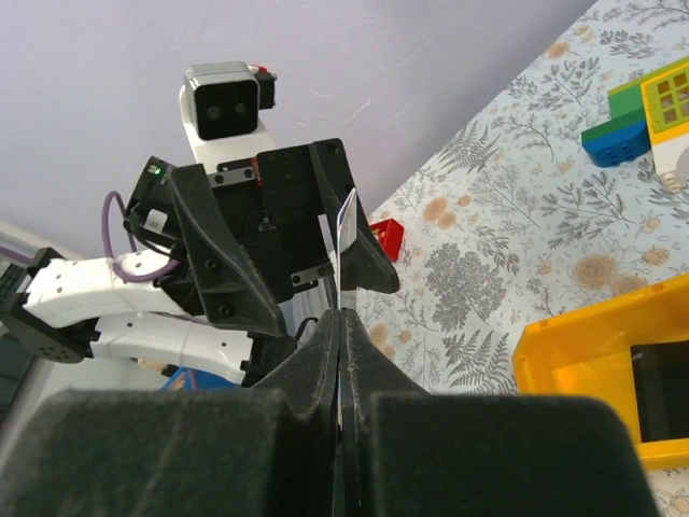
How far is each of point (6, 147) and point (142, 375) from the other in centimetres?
218.6

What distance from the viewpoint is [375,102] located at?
2.337 ft

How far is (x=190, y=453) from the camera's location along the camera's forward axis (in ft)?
0.102

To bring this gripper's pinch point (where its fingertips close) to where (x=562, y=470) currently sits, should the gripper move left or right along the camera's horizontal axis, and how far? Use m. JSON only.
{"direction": "right", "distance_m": 0.017}

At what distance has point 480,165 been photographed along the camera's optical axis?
2.111ft

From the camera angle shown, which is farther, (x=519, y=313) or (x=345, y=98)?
(x=345, y=98)

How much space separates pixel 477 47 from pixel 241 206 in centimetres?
59.0

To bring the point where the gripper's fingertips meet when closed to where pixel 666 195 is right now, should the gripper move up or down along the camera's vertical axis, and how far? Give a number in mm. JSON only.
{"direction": "up", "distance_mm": 87}

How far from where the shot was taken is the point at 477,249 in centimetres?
56.8

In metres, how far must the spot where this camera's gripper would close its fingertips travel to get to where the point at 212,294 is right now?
0.126

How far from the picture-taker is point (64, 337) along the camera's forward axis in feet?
1.622

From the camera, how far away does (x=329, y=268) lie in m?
0.308

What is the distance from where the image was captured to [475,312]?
52.2 centimetres

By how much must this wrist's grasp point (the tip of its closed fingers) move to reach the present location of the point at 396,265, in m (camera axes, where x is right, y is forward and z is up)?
(0.084, 0.527, 0.015)

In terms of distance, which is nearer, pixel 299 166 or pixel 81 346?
pixel 299 166

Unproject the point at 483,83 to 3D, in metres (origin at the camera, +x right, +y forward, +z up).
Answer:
(0.240, 0.724, 0.309)

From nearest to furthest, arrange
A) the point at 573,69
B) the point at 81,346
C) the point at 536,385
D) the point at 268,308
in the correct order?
1. the point at 268,308
2. the point at 536,385
3. the point at 81,346
4. the point at 573,69

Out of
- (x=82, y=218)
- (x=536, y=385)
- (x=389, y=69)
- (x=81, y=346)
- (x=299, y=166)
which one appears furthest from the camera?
(x=82, y=218)

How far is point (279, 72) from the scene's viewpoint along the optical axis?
0.653m

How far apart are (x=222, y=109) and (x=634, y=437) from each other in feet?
1.323

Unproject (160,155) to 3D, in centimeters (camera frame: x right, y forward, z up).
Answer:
(-30.5, 69.6, 17.8)

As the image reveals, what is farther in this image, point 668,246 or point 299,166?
point 668,246

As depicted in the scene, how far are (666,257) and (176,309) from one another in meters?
0.476

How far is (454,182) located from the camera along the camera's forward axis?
0.669 metres

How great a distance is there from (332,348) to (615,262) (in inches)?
16.74

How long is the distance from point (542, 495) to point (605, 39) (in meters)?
0.728

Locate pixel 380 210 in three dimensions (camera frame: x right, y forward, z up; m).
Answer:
(0.066, 0.787, 0.097)
